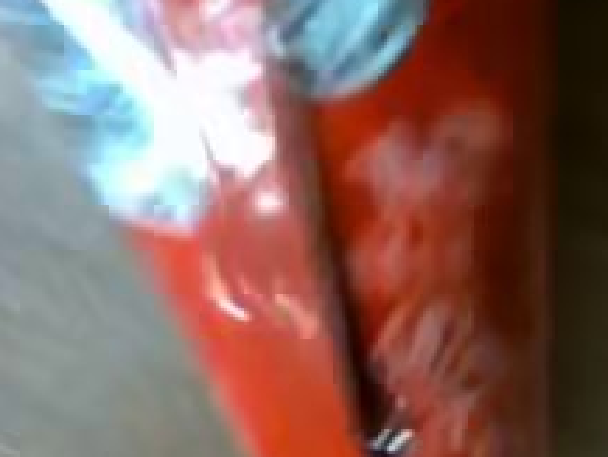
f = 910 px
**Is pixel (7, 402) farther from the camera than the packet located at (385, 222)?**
Yes.

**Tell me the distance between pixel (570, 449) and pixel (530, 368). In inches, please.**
0.8 in.

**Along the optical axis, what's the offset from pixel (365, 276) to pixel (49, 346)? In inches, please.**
1.8 in.

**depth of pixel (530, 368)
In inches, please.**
2.4 in.

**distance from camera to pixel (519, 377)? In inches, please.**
2.3 in.

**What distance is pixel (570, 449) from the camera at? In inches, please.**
3.0 in.

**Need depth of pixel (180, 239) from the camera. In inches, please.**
2.2 in.

